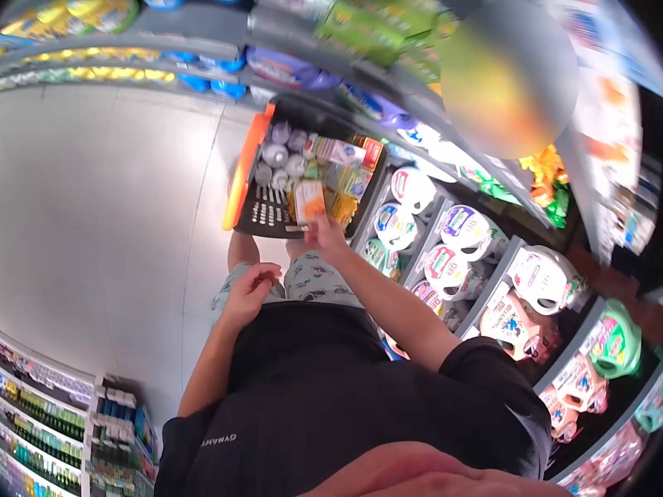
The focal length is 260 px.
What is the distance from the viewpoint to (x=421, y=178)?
1.13 metres

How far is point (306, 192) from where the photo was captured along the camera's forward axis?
1.985 feet

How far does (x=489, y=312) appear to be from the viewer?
74.1 centimetres

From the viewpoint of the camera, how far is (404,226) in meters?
1.20

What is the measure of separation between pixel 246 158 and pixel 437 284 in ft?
3.10

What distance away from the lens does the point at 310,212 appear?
594 mm

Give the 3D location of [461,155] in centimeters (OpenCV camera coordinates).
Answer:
(48.8, -34.1, 81.9)

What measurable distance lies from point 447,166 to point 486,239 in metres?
0.32

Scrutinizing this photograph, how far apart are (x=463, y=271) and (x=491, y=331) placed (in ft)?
0.91

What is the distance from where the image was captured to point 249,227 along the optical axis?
707 mm

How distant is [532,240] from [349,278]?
49.86 inches

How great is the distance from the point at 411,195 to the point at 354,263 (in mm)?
810

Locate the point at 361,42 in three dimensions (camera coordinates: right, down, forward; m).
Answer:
(0.041, -0.246, 0.231)

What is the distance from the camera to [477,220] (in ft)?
2.89

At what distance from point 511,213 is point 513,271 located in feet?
2.05

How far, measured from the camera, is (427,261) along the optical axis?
3.486ft

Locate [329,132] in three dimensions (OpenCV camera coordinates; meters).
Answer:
(-0.003, -0.443, 0.910)

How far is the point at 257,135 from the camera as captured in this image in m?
0.38
